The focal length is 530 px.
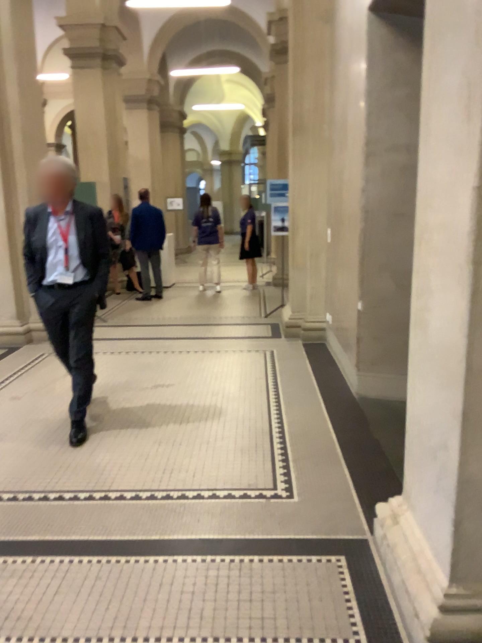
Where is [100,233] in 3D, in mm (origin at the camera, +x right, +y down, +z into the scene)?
(-904, -523, 3432)

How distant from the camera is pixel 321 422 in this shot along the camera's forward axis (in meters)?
3.59

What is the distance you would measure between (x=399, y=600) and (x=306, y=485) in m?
1.01

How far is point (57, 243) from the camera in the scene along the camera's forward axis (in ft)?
11.0

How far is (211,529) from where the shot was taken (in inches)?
94.9

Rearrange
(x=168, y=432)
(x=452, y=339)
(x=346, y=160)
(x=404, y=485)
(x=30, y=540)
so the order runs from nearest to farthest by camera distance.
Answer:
1. (x=452, y=339)
2. (x=404, y=485)
3. (x=30, y=540)
4. (x=168, y=432)
5. (x=346, y=160)

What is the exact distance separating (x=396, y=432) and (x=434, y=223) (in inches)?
81.0

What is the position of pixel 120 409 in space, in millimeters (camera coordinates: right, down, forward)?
(-880, 700, 3904)

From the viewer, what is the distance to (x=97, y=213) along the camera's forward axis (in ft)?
11.2

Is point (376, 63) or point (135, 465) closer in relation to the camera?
point (135, 465)

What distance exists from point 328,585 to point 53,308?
2.32 meters

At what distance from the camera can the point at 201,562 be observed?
2.19 meters

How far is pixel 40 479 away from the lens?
290 centimetres

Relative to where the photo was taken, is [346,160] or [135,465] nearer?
[135,465]

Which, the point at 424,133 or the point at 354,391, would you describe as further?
the point at 354,391

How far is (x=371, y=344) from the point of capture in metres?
3.96

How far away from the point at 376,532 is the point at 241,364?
9.22ft

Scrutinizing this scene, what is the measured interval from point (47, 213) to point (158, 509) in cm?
190

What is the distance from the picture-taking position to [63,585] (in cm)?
207

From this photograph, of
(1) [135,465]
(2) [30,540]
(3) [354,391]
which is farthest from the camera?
(3) [354,391]

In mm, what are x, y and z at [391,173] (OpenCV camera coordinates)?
(1060, -986, 3705)

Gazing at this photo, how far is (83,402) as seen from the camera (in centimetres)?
342

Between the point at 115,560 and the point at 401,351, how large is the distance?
2.59 meters
